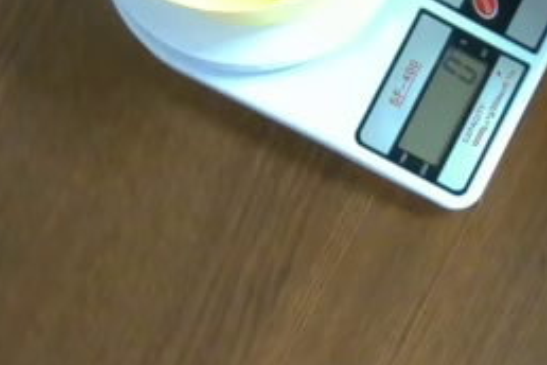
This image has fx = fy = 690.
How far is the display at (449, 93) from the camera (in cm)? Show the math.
Physical size ≈ 5.1 cm
Endpoints: (417, 156), (469, 56)
Apparent size = √((469 - 417)² + (156 - 56)²) = 113 px
Distance = focal length · physical size / apparent size = 690 · 5.1 / 113 = 31.1 cm
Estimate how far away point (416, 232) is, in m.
0.322
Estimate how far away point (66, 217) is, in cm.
33.6
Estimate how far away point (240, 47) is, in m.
0.296
